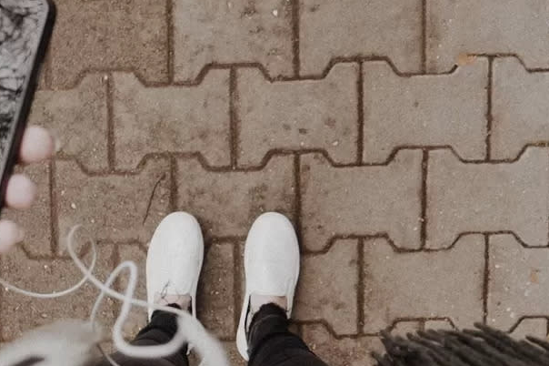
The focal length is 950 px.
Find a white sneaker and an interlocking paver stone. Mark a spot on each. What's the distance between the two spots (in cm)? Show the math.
White sneaker: pixel (268, 265), depth ≈ 152.6 cm
Interlocking paver stone: pixel (297, 115), depth ≈ 156.5 cm
Offset across the image ≈ 24.9 cm
Depth offset = 156.5 − 152.6 = 3.9 cm
Total distance = √(offset across the image² + depth offset²) = √(24.9² + 3.9²) = 25.2 cm
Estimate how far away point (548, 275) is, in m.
1.598
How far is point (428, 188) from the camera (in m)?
1.573
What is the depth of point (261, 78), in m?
1.561
